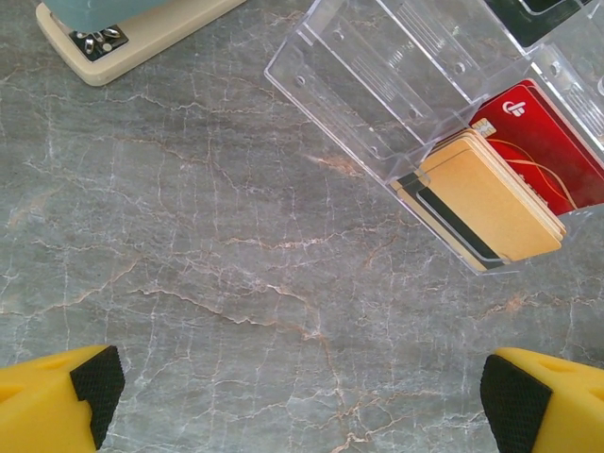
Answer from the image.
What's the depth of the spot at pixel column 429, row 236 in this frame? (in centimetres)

Estimated at 24.7 centimetres.

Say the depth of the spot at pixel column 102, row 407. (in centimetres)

It's roughly 8.7 centimetres from the lens.

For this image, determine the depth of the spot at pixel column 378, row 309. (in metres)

It's about 0.230 metres away.

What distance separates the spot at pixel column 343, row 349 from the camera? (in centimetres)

Estimated at 22.0 centimetres.

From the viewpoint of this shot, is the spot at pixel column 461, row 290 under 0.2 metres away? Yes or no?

no

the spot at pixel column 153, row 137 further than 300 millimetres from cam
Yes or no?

no

